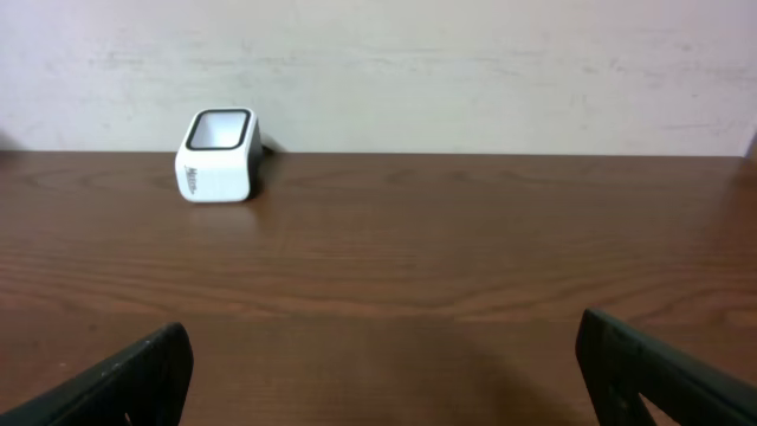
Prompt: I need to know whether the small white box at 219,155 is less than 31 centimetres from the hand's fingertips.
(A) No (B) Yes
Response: (A) No

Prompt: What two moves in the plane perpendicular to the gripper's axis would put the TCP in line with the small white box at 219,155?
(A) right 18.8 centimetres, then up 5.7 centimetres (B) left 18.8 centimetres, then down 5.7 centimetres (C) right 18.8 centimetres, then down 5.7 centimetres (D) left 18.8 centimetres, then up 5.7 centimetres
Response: (B) left 18.8 centimetres, then down 5.7 centimetres

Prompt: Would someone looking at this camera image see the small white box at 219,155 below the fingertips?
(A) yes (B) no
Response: (B) no

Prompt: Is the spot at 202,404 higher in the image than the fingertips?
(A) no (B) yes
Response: (A) no

